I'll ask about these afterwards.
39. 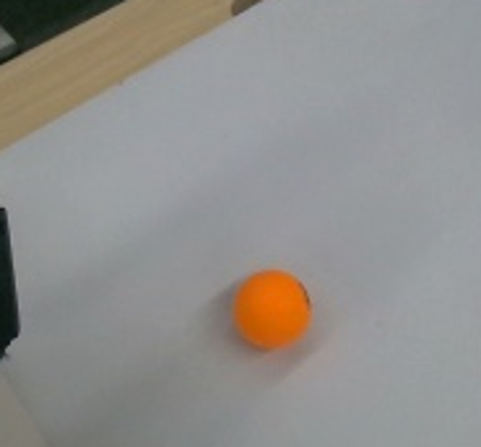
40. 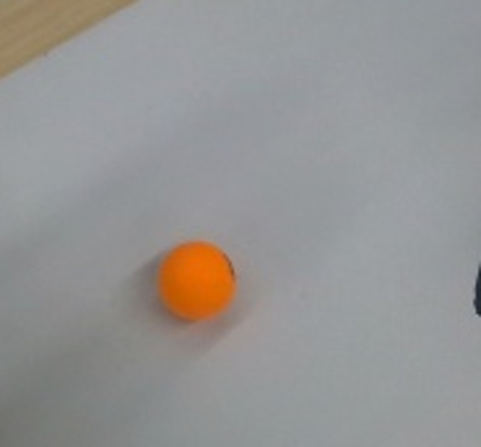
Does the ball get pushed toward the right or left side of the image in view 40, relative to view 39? Left
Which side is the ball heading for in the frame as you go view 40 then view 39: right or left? Right
